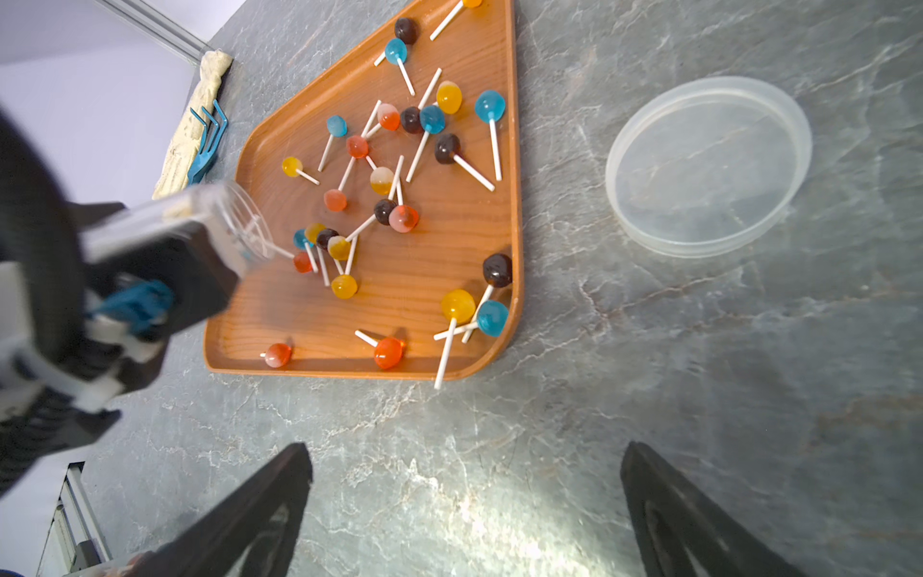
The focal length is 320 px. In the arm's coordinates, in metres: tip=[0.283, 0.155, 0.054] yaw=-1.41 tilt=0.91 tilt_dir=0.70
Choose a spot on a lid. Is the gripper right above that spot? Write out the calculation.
Lid: at (709, 155)
Where the gripper would land: (524, 444)
Error right in the picture: about 0.076 m
Error up in the picture: about 0.094 m
Picture right, in the arm's axes = (cos(yaw), sin(yaw)) = (cos(-1.41), sin(-1.41)) = (0.160, -0.987)
Picture up, in the arm's axes = (-sin(yaw), cos(yaw)) = (0.987, 0.160)
Move = error right * picture right + error up * picture up = 0.076 * (0.160, -0.987) + 0.094 * (0.987, 0.160) = (0.105, -0.060) m
Goal = tip + move = (0.283, 0.155) + (0.105, -0.060) = (0.388, 0.095) m
Length of the move = sqrt(0.105^2 + (-0.060)^2) = 0.121 m
Lined up (within 0.02 m)? 0.121 >= 0.02, so no
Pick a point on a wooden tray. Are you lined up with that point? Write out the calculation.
Wooden tray: at (283, 307)
Where the gripper would land: (524, 444)
Error right in the picture: about -0.190 m
Error up in the picture: about 0.072 m
Picture right, in the arm's axes = (cos(yaw), sin(yaw)) = (cos(-1.41), sin(-1.41)) = (0.160, -0.987)
Picture up, in the arm's axes = (-sin(yaw), cos(yaw)) = (0.987, 0.160)
Move = error right * picture right + error up * picture up = -0.190 * (0.160, -0.987) + 0.072 * (0.987, 0.160) = (0.041, 0.199) m
Goal = tip + move = (0.283, 0.155) + (0.041, 0.199) = (0.324, 0.354) m
Length of the move = sqrt(0.041^2 + 0.199^2) = 0.203 m
Lined up (within 0.02 m)? 0.203 >= 0.02, so no
